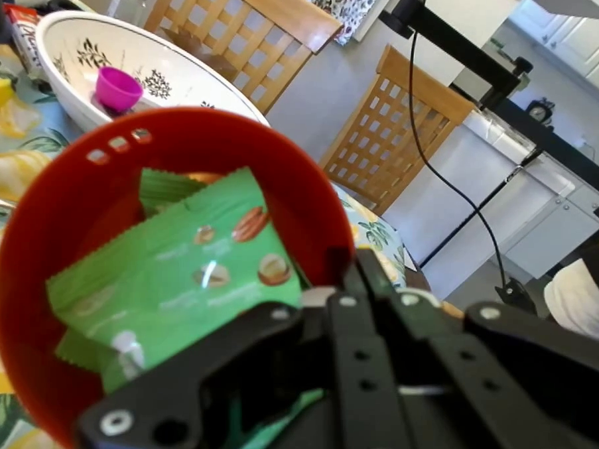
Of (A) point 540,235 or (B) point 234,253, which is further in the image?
(A) point 540,235

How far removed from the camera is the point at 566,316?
1362 millimetres

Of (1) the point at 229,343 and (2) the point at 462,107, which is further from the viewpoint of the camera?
(2) the point at 462,107

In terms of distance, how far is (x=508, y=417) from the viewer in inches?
3.18

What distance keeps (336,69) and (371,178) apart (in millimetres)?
420

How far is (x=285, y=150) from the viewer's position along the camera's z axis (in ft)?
0.583

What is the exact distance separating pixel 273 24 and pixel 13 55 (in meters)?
0.719

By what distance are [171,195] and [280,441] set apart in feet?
0.377

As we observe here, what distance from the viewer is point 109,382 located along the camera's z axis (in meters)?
0.150

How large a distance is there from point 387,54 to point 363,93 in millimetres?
186

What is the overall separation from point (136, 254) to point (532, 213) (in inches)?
85.10

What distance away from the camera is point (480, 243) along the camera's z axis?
7.049ft

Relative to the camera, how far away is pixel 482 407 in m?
0.085

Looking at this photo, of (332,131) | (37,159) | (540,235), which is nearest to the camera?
(37,159)

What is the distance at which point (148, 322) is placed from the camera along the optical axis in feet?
0.490

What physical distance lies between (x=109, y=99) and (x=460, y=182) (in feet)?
5.697

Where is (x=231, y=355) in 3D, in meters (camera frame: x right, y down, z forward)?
(-0.015, 0.028, 0.103)

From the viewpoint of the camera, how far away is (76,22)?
60.4 cm

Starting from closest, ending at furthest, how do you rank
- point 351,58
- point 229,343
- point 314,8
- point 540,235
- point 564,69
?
point 229,343 → point 314,8 → point 351,58 → point 564,69 → point 540,235

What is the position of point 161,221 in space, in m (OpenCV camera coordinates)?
(-0.048, -0.001, 0.165)

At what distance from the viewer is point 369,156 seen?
1.789m

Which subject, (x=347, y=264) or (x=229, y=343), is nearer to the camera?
(x=229, y=343)

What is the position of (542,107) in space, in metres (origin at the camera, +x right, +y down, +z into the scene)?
(1.742, -0.843, 3.644)
